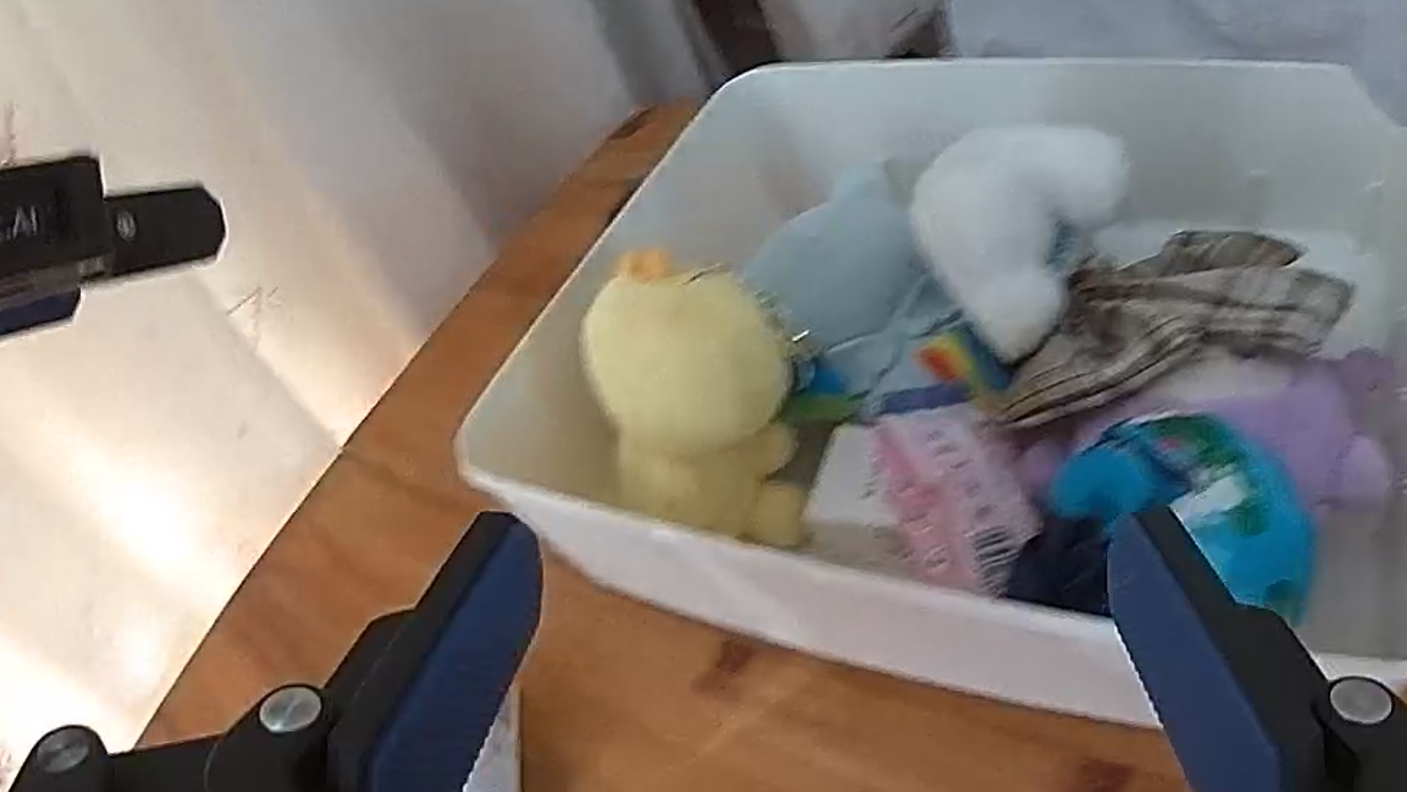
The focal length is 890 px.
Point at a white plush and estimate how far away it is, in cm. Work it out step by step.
Location: (1011, 205)
Edges: (957, 305), (1053, 126)
Span in the image = √((1053 - 957)² + (305 - 126)²) = 203 px
Physical span ≈ 6.7 cm
Distance = focal length · physical span / span in the image = 890 · 6.7 / 203 = 29.4 cm
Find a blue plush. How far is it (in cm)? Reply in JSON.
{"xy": [838, 263], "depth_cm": 33.9}
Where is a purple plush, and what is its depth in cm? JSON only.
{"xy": [1321, 421], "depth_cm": 22.7}
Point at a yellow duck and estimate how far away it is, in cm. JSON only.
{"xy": [694, 393], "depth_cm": 27.6}
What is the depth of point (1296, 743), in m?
0.07
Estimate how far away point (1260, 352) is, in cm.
24.3
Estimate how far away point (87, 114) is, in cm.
33.7
